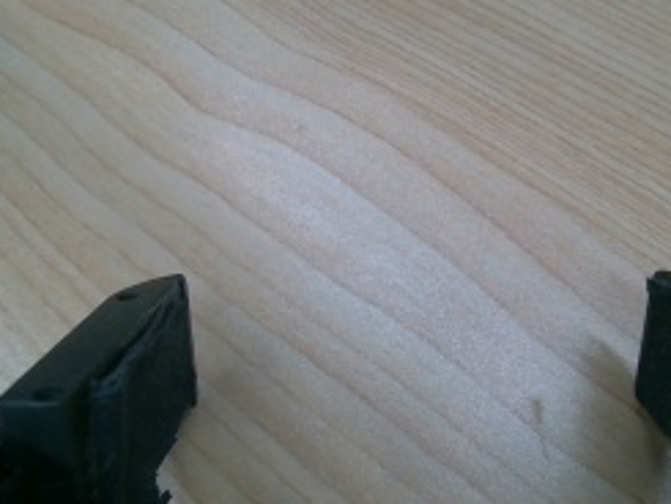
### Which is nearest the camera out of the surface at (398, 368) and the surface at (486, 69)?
the surface at (398, 368)

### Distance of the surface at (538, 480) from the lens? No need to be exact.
9 cm

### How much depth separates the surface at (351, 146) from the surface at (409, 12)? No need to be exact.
2 cm

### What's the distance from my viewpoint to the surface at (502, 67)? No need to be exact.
14 cm

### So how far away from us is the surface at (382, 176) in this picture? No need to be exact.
13 cm

